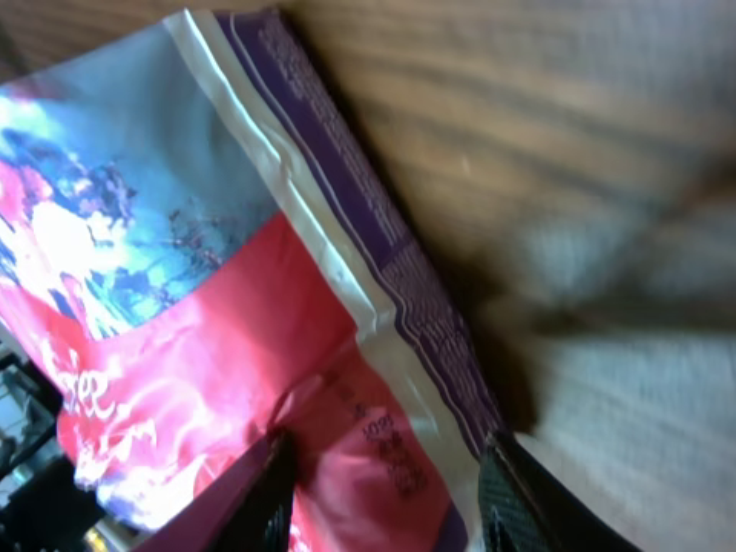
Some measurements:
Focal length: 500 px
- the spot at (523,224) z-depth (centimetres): 9.1
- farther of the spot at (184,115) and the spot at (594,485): spot at (594,485)
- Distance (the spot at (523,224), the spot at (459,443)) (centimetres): 4.5
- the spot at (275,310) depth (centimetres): 9.2
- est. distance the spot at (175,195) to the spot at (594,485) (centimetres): 11.3
